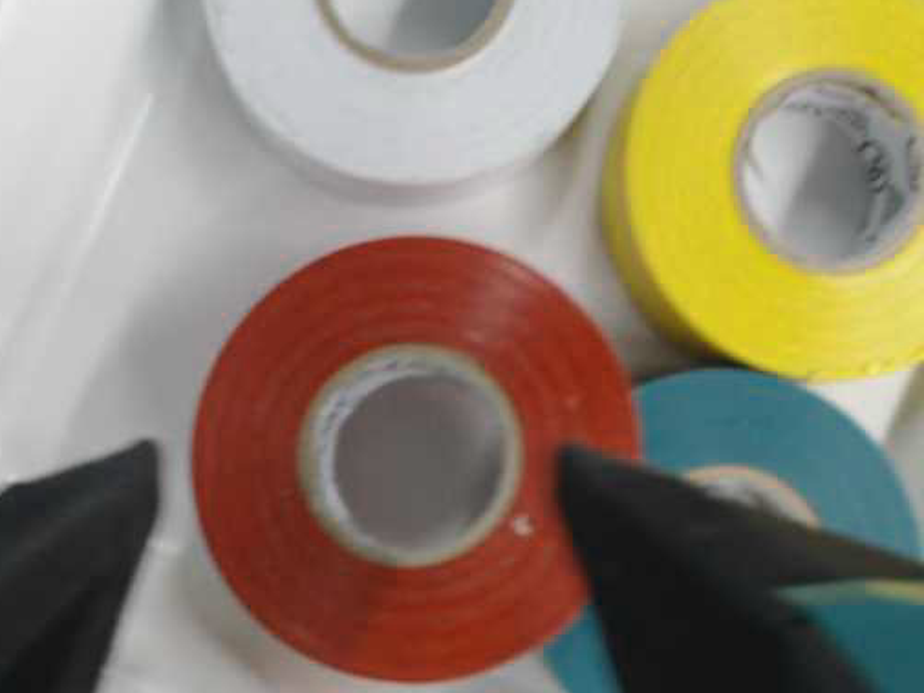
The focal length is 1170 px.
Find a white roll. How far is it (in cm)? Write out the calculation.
Position in the image: (397, 117)
Edge pixels: (236, 92), (591, 92)
Size in pixels = 591 − 236 = 355 px
Actual size ≈ 6.3 cm
Depth = focal length × actual size / size in pixels = 1170 × 6.3 / 355 = 20.8 cm
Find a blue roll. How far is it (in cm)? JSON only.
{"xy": [751, 437], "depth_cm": 20.6}
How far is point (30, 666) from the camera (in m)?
0.13
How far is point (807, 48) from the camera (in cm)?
20.5
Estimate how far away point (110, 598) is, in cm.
14.9
